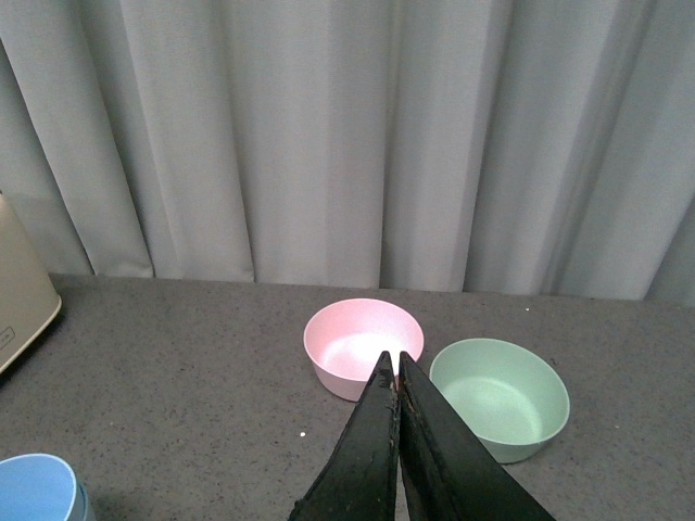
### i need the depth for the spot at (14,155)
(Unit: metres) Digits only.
0.503

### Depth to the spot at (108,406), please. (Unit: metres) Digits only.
0.418

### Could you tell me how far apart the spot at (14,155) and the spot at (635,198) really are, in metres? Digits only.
0.745

